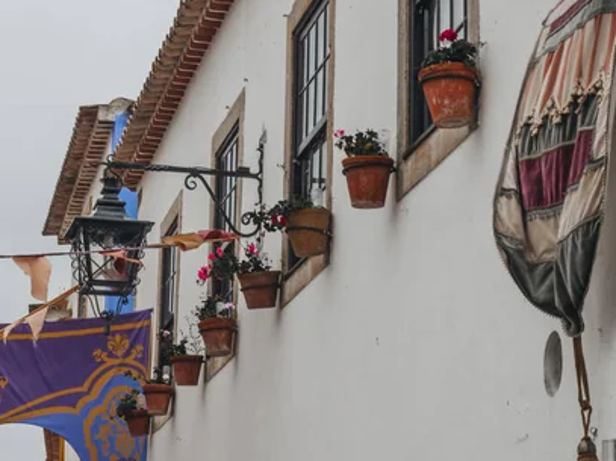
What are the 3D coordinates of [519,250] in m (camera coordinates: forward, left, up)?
(5.90, -0.70, -0.06)

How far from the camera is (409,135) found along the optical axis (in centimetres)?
794

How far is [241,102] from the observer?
1243 centimetres

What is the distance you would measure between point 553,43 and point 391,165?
7.04 ft

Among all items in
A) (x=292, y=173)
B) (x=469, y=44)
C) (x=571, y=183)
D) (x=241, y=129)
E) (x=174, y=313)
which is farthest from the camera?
(x=174, y=313)

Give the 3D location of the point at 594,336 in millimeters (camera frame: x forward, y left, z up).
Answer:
(5756, -919, -341)

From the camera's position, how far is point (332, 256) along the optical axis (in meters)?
9.25

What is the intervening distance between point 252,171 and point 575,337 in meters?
6.18

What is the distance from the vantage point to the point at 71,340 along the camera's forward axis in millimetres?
14285

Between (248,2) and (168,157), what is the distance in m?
3.45

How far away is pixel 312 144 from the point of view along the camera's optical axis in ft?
33.4

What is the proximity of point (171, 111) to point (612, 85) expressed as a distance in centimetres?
1060

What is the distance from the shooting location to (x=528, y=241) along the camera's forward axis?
5878mm

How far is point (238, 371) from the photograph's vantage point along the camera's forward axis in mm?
11637

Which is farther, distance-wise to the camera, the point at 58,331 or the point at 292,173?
the point at 58,331

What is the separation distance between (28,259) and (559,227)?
690cm

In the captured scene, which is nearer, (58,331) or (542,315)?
(542,315)

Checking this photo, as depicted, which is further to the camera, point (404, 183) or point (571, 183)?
point (404, 183)

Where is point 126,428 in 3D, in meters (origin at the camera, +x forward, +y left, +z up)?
(14.65, 1.50, -1.63)

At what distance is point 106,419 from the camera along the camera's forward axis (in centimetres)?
1451

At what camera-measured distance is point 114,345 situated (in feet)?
47.8

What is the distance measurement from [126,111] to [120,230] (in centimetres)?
817

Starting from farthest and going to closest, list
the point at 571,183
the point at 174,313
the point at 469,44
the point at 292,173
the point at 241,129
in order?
the point at 174,313 > the point at 241,129 > the point at 292,173 > the point at 469,44 > the point at 571,183
